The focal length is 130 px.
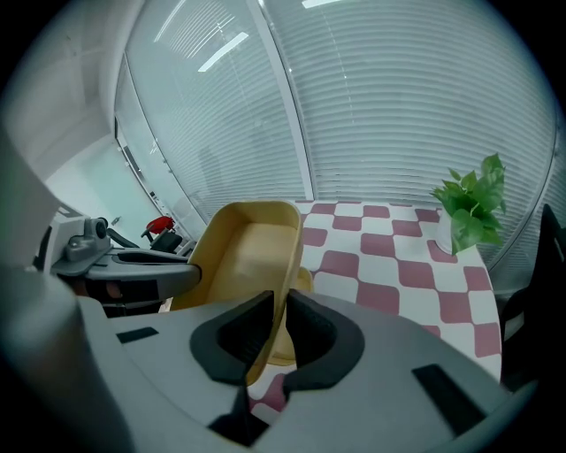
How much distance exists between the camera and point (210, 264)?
0.483 ft

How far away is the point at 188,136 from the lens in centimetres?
57.8

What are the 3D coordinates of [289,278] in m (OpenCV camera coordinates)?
(0.005, 0.044, 0.104)

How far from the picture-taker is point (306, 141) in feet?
1.31

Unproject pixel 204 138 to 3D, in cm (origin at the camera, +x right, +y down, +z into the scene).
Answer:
(-39.7, -43.7, 55.3)

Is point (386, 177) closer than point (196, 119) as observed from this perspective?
Yes

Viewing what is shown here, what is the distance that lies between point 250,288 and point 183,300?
0.09 m

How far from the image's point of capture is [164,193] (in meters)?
1.23

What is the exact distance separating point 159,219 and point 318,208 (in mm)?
2024

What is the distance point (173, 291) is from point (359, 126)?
52.0 centimetres

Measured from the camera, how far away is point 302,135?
37.8 cm

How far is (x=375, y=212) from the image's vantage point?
36.6cm

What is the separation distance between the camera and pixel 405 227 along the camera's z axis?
28.8 cm

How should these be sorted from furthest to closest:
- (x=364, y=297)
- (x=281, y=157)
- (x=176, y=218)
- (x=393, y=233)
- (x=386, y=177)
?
1. (x=176, y=218)
2. (x=281, y=157)
3. (x=386, y=177)
4. (x=393, y=233)
5. (x=364, y=297)

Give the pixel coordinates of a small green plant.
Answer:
(470, 206)

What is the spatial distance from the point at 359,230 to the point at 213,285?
355 mm

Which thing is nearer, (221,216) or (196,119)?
(221,216)

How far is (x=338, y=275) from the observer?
0.858ft
